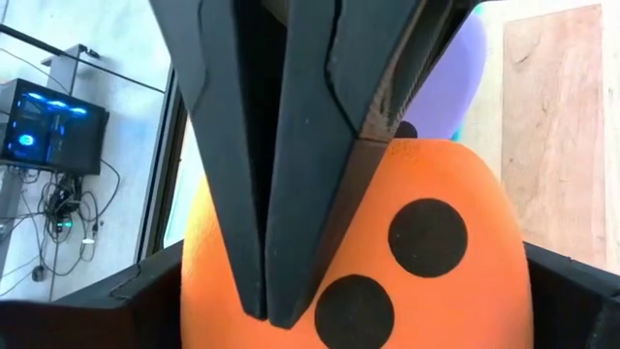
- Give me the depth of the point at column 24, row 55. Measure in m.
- Estimated at 2.497m.
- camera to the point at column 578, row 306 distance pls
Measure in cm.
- The camera is 6.2cm from the point at column 578, row 306.
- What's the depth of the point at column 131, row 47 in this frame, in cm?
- 220.6cm, roughly.
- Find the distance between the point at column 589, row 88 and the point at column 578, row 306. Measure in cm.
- Somewhere around 17.5cm.
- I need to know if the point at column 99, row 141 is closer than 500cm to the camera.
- Yes
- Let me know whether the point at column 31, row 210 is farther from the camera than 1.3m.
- Yes
